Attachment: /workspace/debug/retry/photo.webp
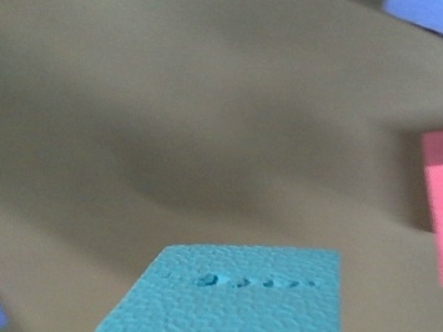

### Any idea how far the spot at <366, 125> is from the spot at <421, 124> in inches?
1.1 in

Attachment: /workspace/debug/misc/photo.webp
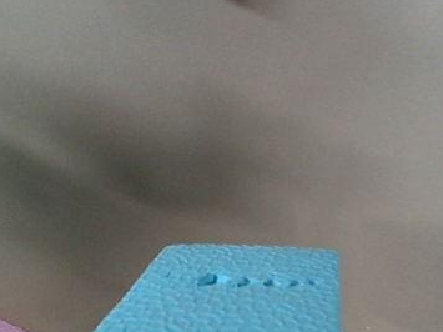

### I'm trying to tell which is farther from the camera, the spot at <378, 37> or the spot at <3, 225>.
The spot at <3, 225>

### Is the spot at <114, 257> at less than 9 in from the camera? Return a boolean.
False

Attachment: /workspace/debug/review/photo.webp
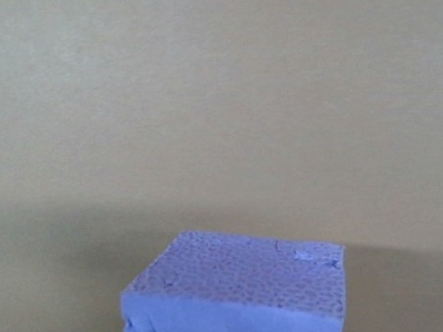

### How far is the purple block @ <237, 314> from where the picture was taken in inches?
4.9 in

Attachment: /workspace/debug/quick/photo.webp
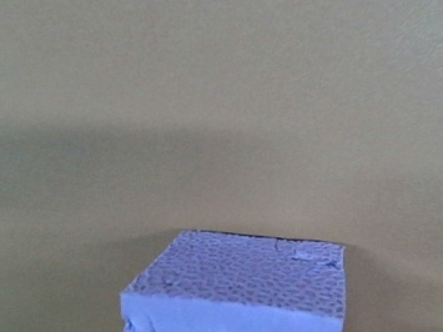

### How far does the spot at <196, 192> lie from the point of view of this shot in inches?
7.5 in

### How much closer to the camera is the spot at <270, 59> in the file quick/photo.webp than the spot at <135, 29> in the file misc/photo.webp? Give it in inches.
4.7 in

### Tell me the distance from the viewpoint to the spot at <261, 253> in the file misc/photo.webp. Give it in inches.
5.9 in

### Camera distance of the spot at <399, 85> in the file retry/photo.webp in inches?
9.7 in

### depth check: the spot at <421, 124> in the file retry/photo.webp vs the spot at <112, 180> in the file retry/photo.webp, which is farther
The spot at <112, 180> in the file retry/photo.webp

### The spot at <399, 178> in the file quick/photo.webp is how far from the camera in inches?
6.7 in

